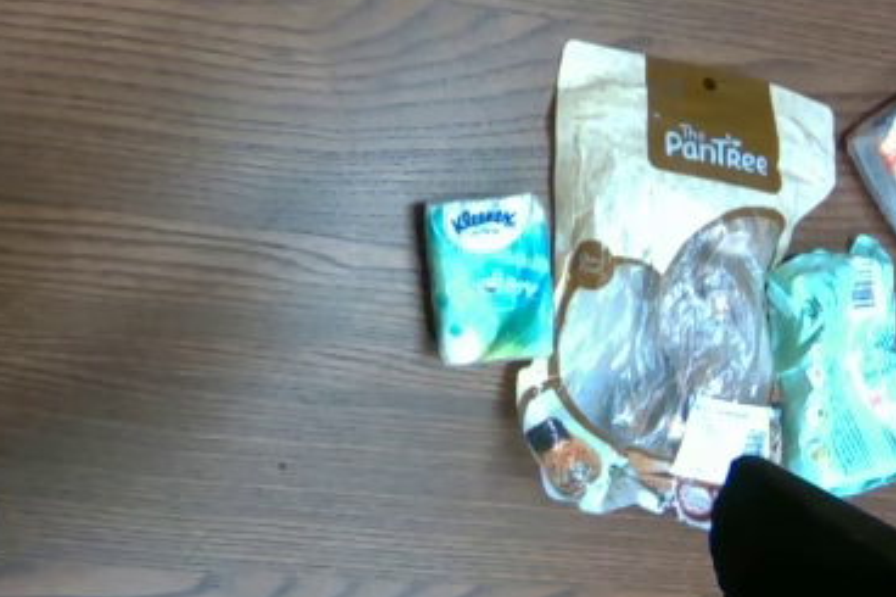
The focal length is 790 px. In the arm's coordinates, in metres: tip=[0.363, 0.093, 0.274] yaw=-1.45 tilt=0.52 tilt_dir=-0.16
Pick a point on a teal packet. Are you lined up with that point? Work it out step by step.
Teal packet: pixel (853, 422)
Going straight down, the gripper lands at: (244, 304)
Gap right in the picture ≈ 0.299 m
Gap up in the picture ≈ -0.057 m
Picture right, in the arm's axes = (cos(yaw), sin(yaw)) = (cos(-1.45), sin(-1.45)) = (0.121, -0.993)
Picture up, in the arm's axes = (-sin(yaw), cos(yaw)) = (0.993, 0.121)
Move = gap right × picture right + gap up × picture up = 0.299 × (0.121, -0.993) + (-0.057) × (0.993, 0.121) = (-0.020, -0.304) m
Goal = tip + move = (0.363, 0.093) + (-0.020, -0.304) = (0.343, -0.211) m
Distance to move = √((-0.020)² + (-0.304)²) = 0.305 m
Lined up (within 0.02 m)? 0.305 ≥ 0.02, so no
